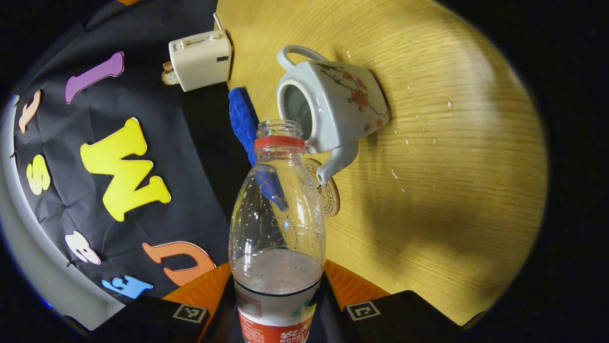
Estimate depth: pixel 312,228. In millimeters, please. 87 millimeters.
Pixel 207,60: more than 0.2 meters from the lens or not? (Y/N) Y.
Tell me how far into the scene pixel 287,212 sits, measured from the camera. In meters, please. 0.083 meters.
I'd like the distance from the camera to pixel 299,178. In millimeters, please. 91 millimeters.
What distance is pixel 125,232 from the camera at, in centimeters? 40.9 centimeters.
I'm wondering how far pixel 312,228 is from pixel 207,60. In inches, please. 17.0 inches.
